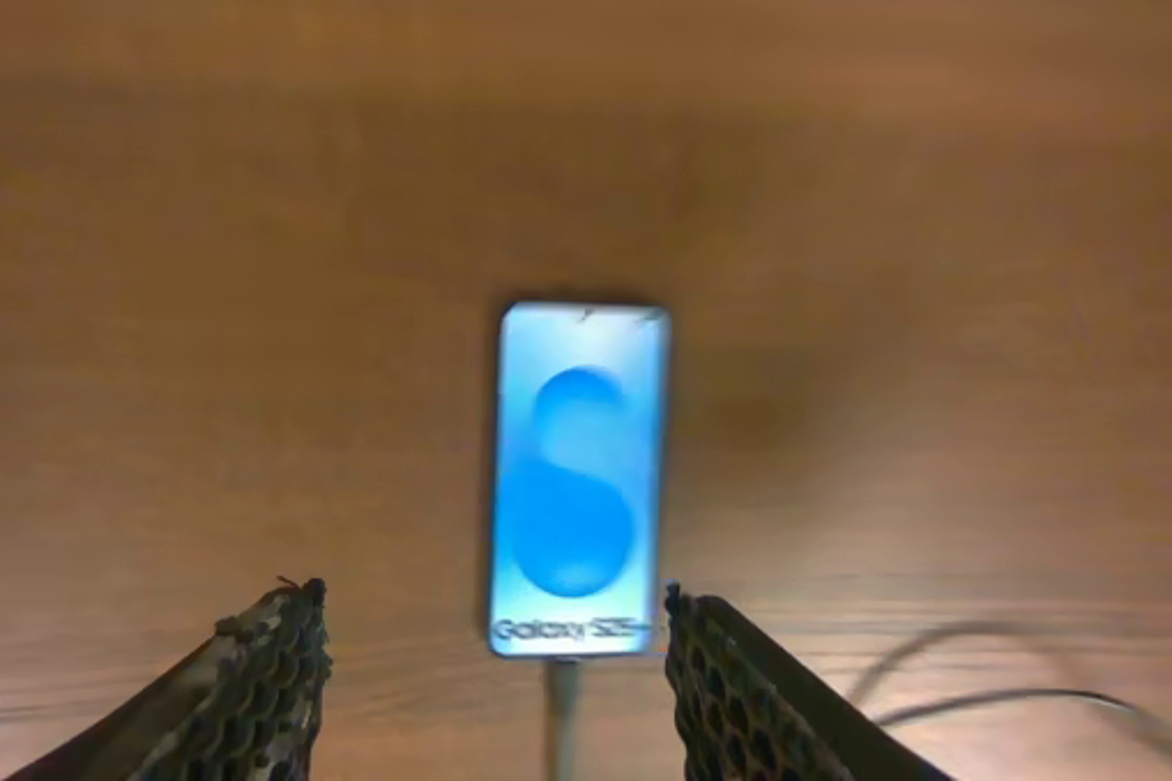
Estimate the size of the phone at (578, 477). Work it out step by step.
Real size: about 15.6 cm
Endpoints: (570, 656), (586, 306)
Size in the image = sqrt((586 - 570)^2 + (656 - 306)^2) = 350 px
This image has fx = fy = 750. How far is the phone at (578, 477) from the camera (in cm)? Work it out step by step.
Distance = focal length * real size / size in the image = 750 * 15.6 / 350 = 33.4 cm
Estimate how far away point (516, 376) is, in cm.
32.2
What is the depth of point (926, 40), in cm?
35.4
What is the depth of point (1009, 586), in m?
0.379
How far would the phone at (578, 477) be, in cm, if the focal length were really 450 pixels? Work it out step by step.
Distance = focal length * real size / size in the image = 450 * 15.6 / 350 = 20.1 cm
